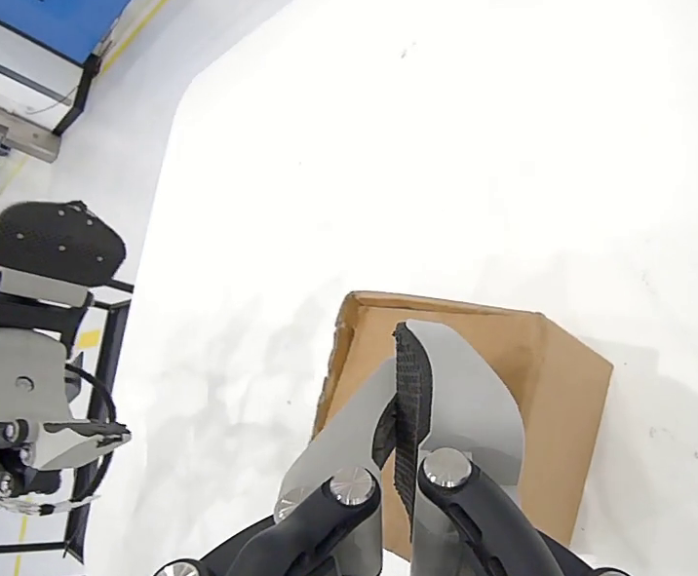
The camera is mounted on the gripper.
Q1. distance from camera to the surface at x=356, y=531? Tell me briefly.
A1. The depth of the surface at x=356, y=531 is 7 centimeters.

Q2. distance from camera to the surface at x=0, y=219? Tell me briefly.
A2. The depth of the surface at x=0, y=219 is 22 centimeters.

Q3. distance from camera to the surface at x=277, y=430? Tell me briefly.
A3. The depth of the surface at x=277, y=430 is 32 centimeters.

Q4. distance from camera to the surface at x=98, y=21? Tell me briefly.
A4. The depth of the surface at x=98, y=21 is 323 centimeters.

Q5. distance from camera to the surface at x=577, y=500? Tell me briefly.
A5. The depth of the surface at x=577, y=500 is 16 centimeters.

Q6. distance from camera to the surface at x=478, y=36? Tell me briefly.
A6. The depth of the surface at x=478, y=36 is 29 centimeters.

